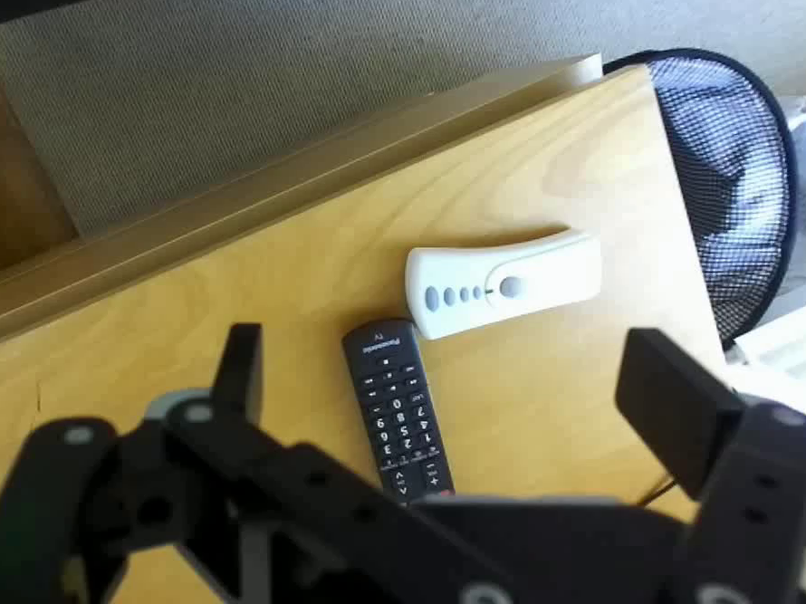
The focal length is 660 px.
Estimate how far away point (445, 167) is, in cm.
44.9
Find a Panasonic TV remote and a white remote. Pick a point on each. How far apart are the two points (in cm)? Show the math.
Panasonic TV remote: at (401, 406), depth ≈ 46.1 cm
White remote: at (505, 284), depth ≈ 44.9 cm
Gap in the image plane ≈ 10.9 cm
Depth gap = 46.1 - 44.9 = 1.2 cm
Distance = sqrt(gap in the image plane^2 + depth gap^2) = sqrt(10.9^2 + 1.2^2) = 11.0 cm
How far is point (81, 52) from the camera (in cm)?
113.8
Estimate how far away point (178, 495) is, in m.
0.11
